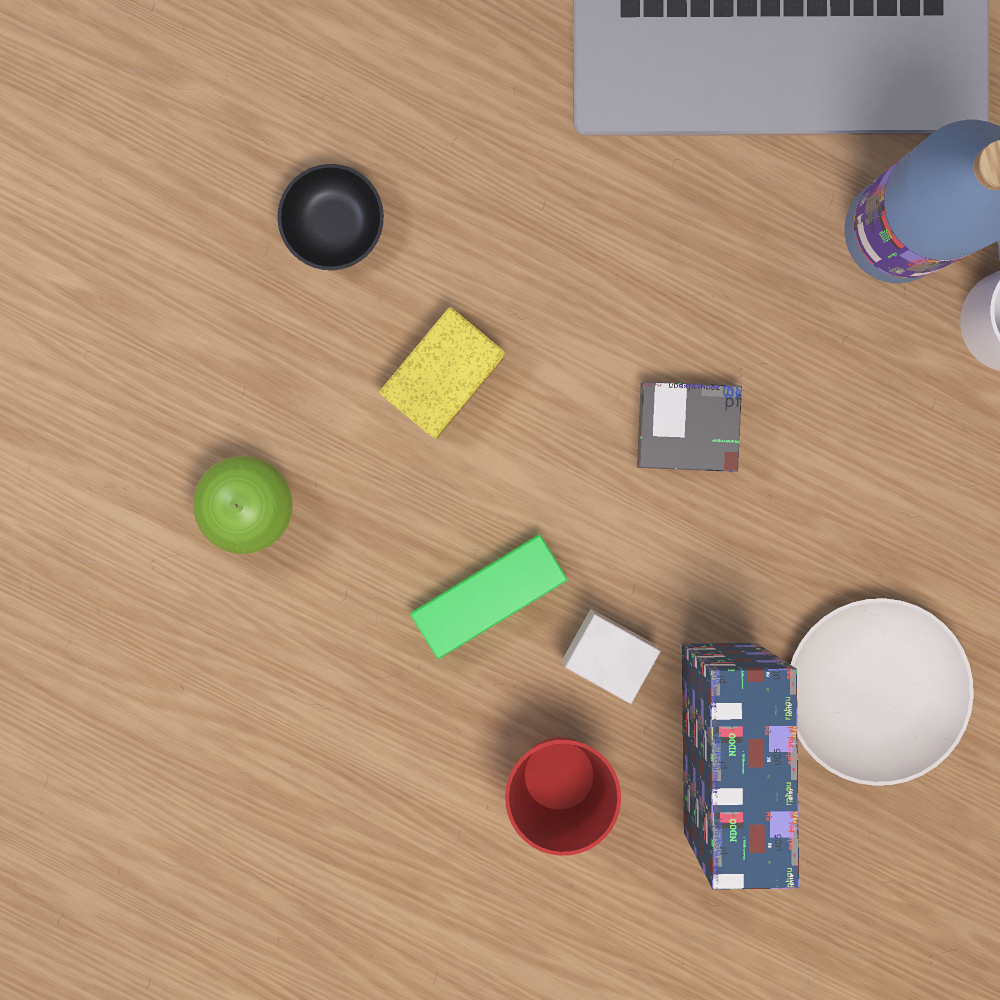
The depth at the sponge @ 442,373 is 4.7 ft.
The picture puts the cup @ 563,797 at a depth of 4.8 ft.
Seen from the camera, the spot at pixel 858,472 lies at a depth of 4.8 ft.
